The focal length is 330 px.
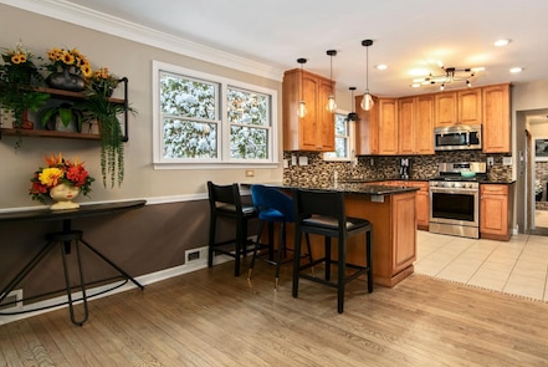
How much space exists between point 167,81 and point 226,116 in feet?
2.48

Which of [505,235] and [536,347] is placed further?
[505,235]

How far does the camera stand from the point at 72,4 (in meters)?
2.82

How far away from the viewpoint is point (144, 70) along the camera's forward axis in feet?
11.0

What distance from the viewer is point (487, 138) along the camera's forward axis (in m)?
4.89

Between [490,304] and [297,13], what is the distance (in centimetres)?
295

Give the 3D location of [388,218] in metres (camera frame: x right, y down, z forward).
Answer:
(1.08, 0.32, 2.96)

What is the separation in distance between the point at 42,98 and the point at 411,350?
3.08m

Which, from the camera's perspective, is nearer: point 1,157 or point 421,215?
point 1,157

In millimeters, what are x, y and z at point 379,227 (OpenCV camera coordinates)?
(1021, 411, 3035)

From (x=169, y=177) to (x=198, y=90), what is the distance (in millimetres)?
1056

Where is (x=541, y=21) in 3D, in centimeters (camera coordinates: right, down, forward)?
(248, -150, 268)

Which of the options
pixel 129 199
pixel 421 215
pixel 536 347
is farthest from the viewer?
pixel 421 215

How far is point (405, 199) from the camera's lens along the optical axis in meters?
3.12

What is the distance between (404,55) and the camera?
12.1 ft

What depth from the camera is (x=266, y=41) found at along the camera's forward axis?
3490 mm

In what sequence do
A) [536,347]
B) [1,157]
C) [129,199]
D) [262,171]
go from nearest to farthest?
[536,347] < [1,157] < [129,199] < [262,171]

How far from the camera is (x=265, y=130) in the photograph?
14.8 feet

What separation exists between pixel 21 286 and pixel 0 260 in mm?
255

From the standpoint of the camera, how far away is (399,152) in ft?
19.5

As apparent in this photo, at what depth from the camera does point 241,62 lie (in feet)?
13.3

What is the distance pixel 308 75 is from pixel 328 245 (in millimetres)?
2572

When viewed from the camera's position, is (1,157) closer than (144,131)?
Yes
